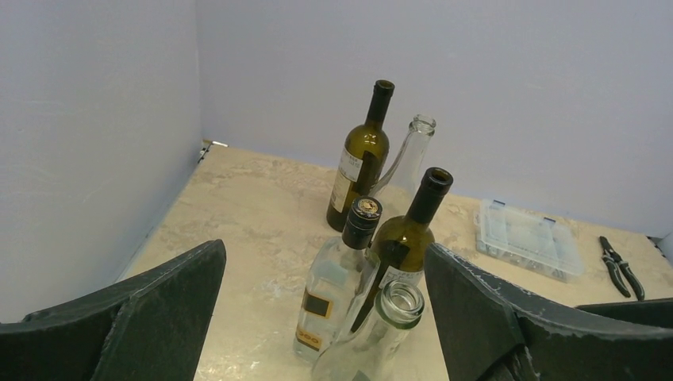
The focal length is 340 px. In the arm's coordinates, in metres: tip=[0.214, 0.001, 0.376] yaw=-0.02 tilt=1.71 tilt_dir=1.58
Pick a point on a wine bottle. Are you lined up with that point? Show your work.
Wine bottle: at (365, 146)
Where the gripper would land if lowered straight down: below the image
Gap right in the image ≈ 0.081 m
Gap up in the image ≈ 0.368 m
Image right, in the arm's axes = (cos(yaw), sin(yaw)) = (cos(-0.02), sin(-0.02)) = (1.000, -0.020)
Image up, in the arm's axes = (-sin(yaw), cos(yaw)) = (0.020, 1.000)
Move = gap right · image right + gap up · image up = 0.081 · (1.000, -0.020) + 0.368 · (0.020, 1.000) = (0.088, 0.366) m
Goal = tip + move = (0.214, 0.001) + (0.088, 0.366) = (0.302, 0.367) m
Distance to move = √(0.088² + 0.366²) = 0.376 m
Lined up (within 0.02 m)? 0.376 ≥ 0.02, so no
